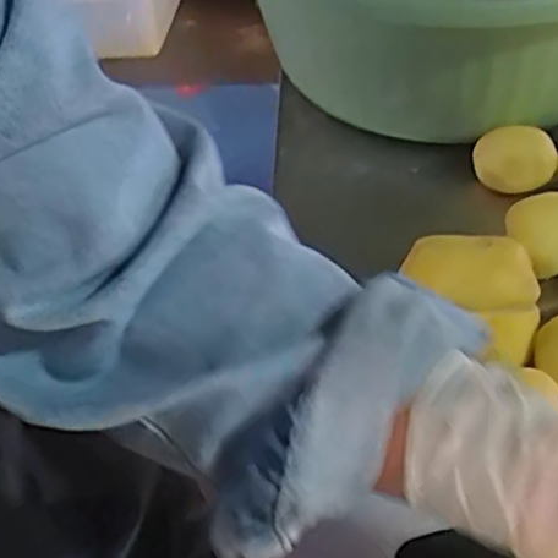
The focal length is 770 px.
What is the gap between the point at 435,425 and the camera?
280 millimetres

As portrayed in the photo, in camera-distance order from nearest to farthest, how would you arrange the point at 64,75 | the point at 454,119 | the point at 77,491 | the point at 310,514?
the point at 64,75 → the point at 310,514 → the point at 77,491 → the point at 454,119

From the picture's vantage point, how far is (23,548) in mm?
386

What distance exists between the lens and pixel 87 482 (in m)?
0.442

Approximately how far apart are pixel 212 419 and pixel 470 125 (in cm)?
39.3

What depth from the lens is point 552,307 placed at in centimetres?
51.5

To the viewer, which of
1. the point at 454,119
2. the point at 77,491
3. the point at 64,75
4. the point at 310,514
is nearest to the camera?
the point at 64,75

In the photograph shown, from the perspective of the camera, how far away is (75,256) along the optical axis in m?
0.290

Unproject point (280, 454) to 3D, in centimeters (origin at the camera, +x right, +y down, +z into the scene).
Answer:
(0.1, 6.4, 28.4)

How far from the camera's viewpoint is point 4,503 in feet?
1.313

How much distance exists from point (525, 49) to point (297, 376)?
1.265 ft

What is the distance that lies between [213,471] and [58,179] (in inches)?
5.06

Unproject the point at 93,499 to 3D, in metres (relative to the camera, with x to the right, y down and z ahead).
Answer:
(-0.099, 0.118, 0.430)

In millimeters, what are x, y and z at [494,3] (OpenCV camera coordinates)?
(134, -172, 458)

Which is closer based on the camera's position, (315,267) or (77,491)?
(315,267)

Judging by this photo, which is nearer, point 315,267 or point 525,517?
point 525,517

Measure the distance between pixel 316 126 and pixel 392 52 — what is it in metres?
0.147

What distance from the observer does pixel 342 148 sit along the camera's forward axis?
667mm

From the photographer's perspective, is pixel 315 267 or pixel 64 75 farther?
pixel 315 267

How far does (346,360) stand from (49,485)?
0.227 metres

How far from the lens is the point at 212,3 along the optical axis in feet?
8.103

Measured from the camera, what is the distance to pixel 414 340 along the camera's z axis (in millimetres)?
284

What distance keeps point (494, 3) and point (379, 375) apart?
29.2cm
